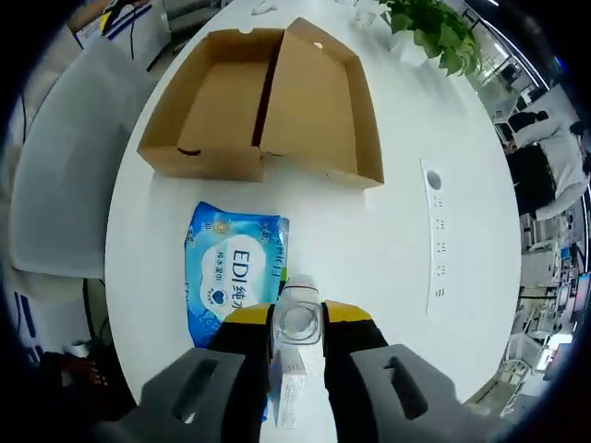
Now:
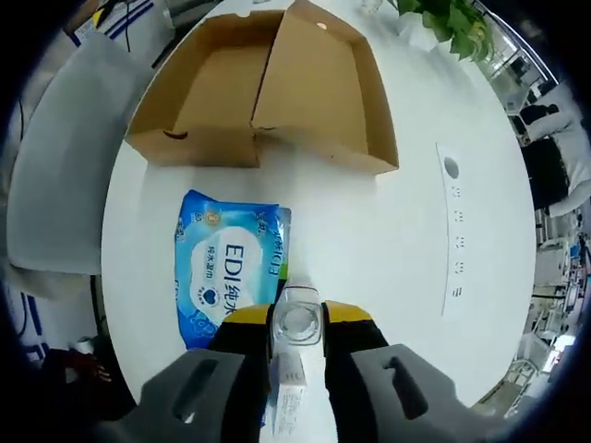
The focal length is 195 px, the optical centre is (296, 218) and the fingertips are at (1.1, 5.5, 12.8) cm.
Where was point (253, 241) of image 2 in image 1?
[258, 247]
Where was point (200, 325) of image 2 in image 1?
[208, 323]
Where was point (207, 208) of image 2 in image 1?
[217, 218]
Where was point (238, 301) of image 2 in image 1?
[245, 300]
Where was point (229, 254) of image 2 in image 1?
[236, 258]
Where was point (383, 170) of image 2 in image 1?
[371, 185]
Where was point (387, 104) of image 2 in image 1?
[375, 126]
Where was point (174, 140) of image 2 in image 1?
[187, 156]
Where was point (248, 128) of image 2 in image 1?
[257, 151]
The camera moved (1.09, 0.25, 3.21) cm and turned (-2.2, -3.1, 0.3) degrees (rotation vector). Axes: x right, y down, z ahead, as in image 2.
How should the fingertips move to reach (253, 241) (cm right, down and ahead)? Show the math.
Match in image 1: (258, 247)
Lens distortion: small
With the camera's turn undone = (258, 247) rotated by (2.2, 3.1, -0.3) degrees = (269, 239)
Parallax in x = 269 - 253 = 16 px
Pixels from centre = 269 - 296 = -27 px
Depth = (focal length · move right - pixels from centre · move ahead) / parallax = (195 · 1.09 - (-27) · 3.21) / 16 = (212.55 - (-86.67)) / 16 = 299.22 / 16 = 18.7 cm
Right of the camera = (x - centre x) · depth / focal length = (253 - 296) · 18.7 / 195 = -4.1 cm
Down from the camera = (y - centre y) · depth / focal length = (241 - 218) · 18.7 / 195 = 2.2 cm
Offset = (right, down, depth) - fingertips = (-4.1, 2.2, 18.7) - (1.1, 5.5, 12.8) = (-5.2, -3.3, 5.9) cm
If I closed now, would that point be between the fingertips? no
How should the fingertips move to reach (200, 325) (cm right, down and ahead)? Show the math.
Match in image 1: (208, 323)
Lens distortion: too large to triangulate
Depth ≈ 16.8 cm
Right of the camera ≈ -10.3 cm
Down from the camera ≈ 11.5 cm
Offset = (right, down, depth) - fingertips = (-10.3, 11.5, 16.8) - (1.1, 5.5, 12.8) = (-11.4, 6.0, 4.0) cm
If I closed now, would that point be between the fingertips? no
